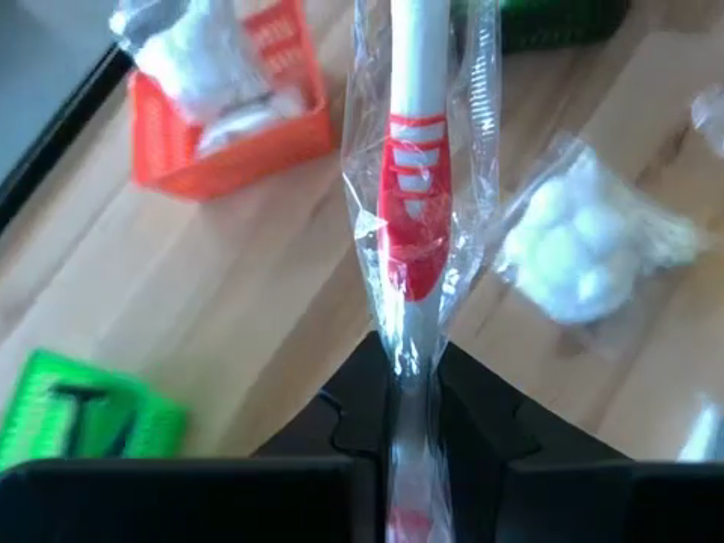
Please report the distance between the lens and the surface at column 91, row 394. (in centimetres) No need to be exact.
approx. 33 cm
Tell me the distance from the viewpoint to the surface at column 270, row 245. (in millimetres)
approx. 362 mm
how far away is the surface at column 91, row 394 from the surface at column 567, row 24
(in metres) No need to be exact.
approx. 0.40 m
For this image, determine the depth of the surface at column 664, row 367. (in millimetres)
approx. 261 mm
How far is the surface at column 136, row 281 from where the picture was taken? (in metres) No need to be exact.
approx. 0.39 m
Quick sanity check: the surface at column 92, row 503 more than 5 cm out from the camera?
nope
